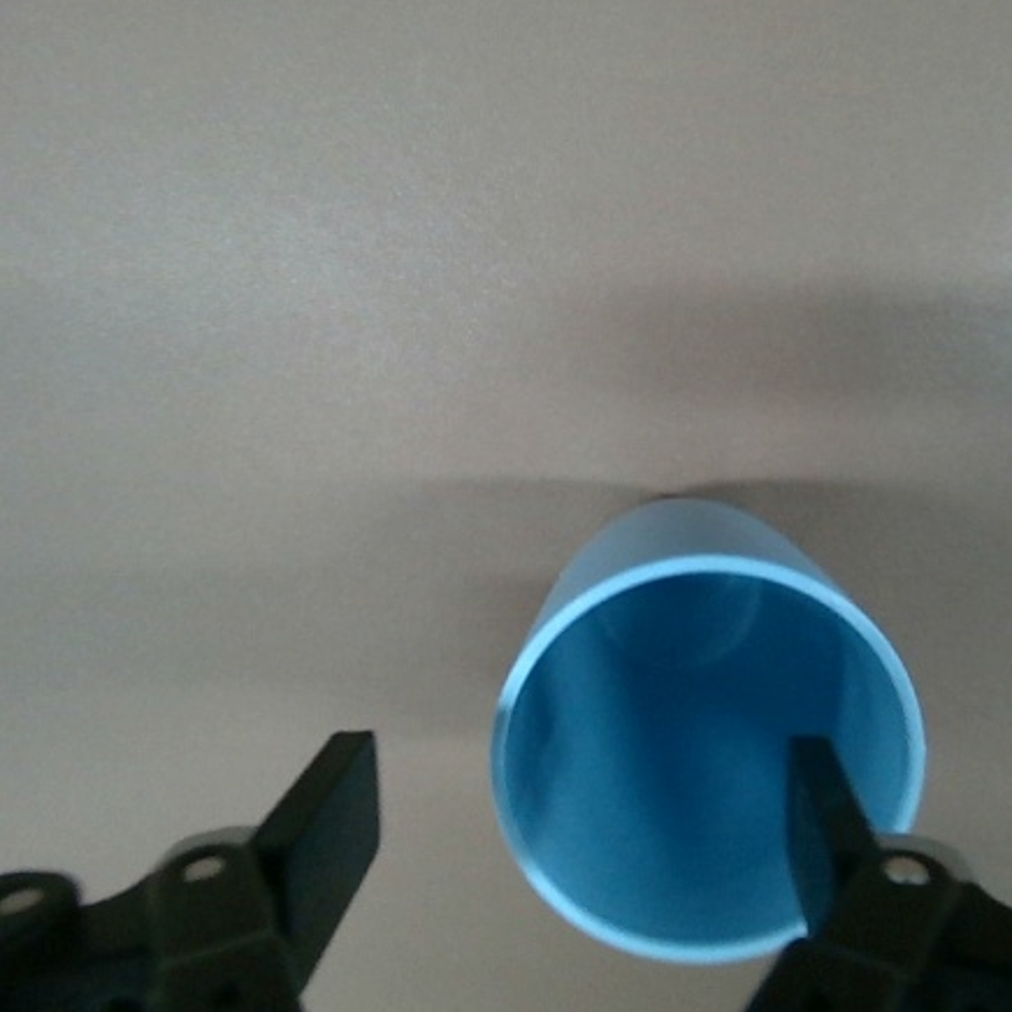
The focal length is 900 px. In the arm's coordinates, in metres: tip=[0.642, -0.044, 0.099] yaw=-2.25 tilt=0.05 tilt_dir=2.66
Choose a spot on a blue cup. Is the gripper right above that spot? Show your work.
Blue cup: pixel (692, 641)
Spot straight below the gripper: (588, 723)
Error right in the picture ≈ 0.026 m
Error up in the picture ≈ 0.001 m
Picture right, in the arm's axes = (cos(yaw), sin(yaw)) = (cos(-2.25), sin(-2.25)) = (-0.628, -0.778)
Picture up, in the arm's axes = (-sin(yaw), cos(yaw)) = (0.778, -0.628)
Move = error right * picture right + error up * picture up = 0.026 * (-0.628, -0.778) + 0.001 * (0.778, -0.628) = (-0.016, -0.021) m
Target = tip + move = (0.642, -0.044) + (-0.016, -0.021) = (0.626, -0.065) m
Distance to move = sqrt((-0.016)^2 + (-0.021)^2) = 0.026 m
Lined up (within 0.02 m)? 0.026 >= 0.02, so no
